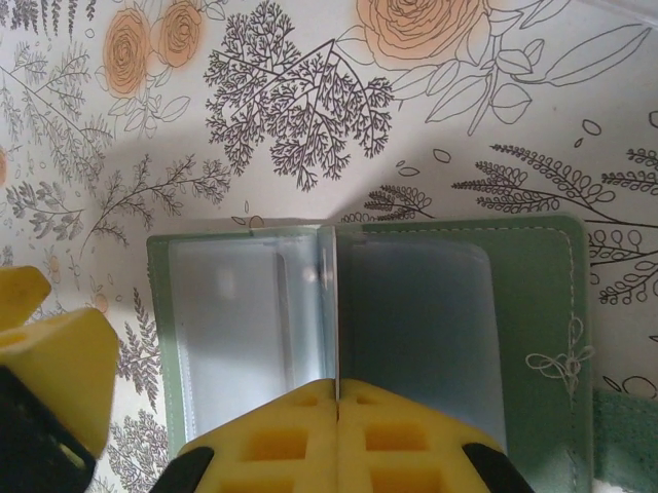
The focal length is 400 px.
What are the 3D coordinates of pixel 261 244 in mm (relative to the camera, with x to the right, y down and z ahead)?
(-25, 0, 146)

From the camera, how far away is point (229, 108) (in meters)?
0.152

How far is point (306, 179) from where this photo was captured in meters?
0.134

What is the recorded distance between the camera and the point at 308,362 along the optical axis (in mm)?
137

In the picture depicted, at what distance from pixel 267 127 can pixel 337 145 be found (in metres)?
0.031

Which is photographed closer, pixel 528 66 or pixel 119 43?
pixel 528 66

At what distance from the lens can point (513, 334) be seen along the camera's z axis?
0.101 meters

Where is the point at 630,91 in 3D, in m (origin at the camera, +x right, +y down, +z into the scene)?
(0.064, -0.033, 0.085)

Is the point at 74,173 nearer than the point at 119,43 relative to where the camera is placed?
No

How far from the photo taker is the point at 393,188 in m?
0.118

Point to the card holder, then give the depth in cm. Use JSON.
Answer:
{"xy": [536, 307], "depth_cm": 9.8}

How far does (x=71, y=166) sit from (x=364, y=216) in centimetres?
19.1

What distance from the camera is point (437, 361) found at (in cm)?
11.1

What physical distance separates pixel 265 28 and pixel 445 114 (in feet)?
0.247

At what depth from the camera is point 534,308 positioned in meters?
0.098

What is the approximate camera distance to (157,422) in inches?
7.66

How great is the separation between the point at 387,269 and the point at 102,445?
87 mm

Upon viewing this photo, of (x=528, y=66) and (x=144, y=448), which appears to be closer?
(x=528, y=66)
